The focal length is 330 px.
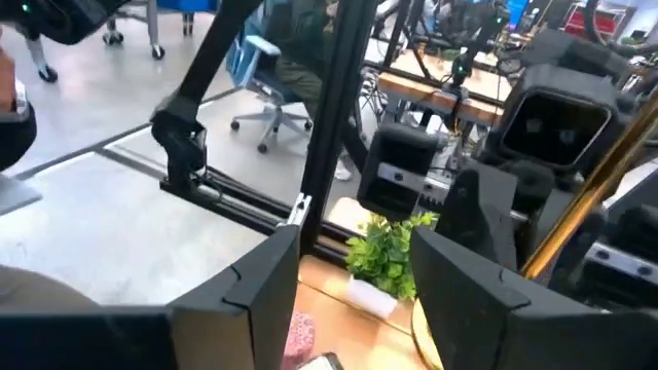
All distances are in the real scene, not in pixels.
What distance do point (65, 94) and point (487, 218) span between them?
327.5 centimetres

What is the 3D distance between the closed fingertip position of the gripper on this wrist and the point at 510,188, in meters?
0.12

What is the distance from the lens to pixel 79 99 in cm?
254.2

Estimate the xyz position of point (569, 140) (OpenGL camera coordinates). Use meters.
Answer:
(0.141, 0.025, -0.193)

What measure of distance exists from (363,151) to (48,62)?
3714 mm

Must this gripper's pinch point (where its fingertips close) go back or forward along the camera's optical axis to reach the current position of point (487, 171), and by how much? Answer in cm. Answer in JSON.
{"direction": "forward", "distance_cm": 8.9}

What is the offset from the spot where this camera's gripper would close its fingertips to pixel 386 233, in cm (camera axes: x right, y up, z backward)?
(5.9, -4.3, -29.2)

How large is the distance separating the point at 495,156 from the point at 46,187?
2.19 m

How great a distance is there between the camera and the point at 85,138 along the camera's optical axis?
7.053 ft

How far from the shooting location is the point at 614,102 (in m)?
0.18

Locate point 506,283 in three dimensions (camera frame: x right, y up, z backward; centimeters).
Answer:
(3.7, -2.1, -6.8)

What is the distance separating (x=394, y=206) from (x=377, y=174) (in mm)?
26

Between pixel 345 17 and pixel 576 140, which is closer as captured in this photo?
pixel 576 140

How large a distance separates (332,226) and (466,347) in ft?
1.63

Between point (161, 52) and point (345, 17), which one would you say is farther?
point (161, 52)

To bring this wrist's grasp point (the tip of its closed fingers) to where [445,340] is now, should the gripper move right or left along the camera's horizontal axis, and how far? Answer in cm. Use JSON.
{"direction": "right", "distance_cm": 1.9}

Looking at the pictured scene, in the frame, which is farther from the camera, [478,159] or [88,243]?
[88,243]

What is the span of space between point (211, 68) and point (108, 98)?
2709 millimetres

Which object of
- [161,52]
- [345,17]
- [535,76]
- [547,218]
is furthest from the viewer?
[161,52]

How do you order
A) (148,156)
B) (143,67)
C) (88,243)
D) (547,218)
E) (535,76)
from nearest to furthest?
(547,218) → (535,76) → (88,243) → (148,156) → (143,67)

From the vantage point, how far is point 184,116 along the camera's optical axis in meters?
0.51

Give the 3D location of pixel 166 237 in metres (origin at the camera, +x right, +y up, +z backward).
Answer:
(-0.779, -0.268, -1.602)

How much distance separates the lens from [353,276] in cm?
43.4

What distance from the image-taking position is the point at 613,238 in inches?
7.28

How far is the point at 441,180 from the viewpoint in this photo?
0.23 meters

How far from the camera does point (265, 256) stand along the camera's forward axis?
0.08 metres

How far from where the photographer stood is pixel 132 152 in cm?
212.5
